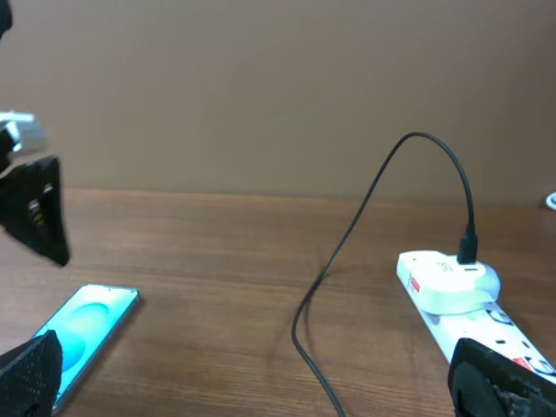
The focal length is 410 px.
What depth would a depth sensor at the camera report for the surface at x=319, y=18, in mm? Roughly is fine.
Answer: Its depth is about 539 mm.
Estimate depth: the surface at x=269, y=101. [mm] Roughly is fine.
Answer: Roughly 594 mm from the viewpoint.
What depth would a depth sensor at the camera report for the surface at x=382, y=215, in mm? Roughly is fine.
Answer: 585 mm, roughly.
What's the depth to the surface at x=147, y=387, in mm? Roughly is fine.
Answer: The surface at x=147, y=387 sits about 310 mm away.
Could you estimate how far the surface at x=322, y=91 is from the camera, in mm? Roughly is fine.
Answer: About 580 mm.
Tell me which of the surface at x=189, y=130 and the surface at x=545, y=309 is more distant from the lens.
Answer: The surface at x=189, y=130 is deeper.
Quick check: how far is the surface at x=545, y=309 from the surface at x=269, y=101, in mm? Roughly is fine.
Answer: I get 419 mm.
